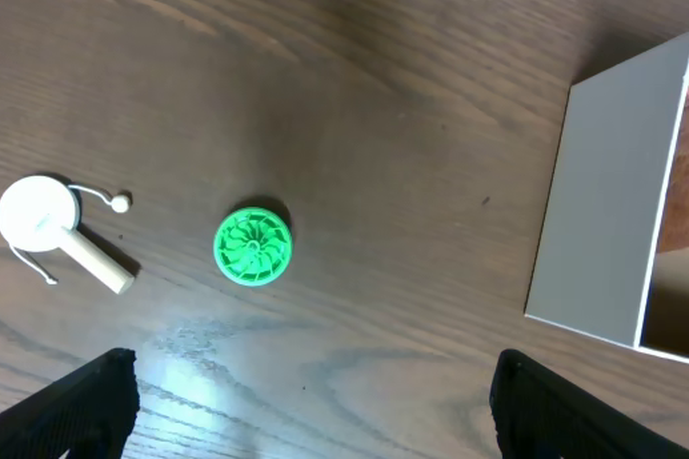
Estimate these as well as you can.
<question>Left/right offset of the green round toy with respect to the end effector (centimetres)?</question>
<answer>left: 3.6cm</answer>
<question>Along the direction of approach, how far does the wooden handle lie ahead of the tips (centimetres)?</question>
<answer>17.2cm</answer>
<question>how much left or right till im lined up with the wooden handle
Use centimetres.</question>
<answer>left: 13.8cm</answer>
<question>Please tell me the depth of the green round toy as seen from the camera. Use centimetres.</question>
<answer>28.7cm</answer>
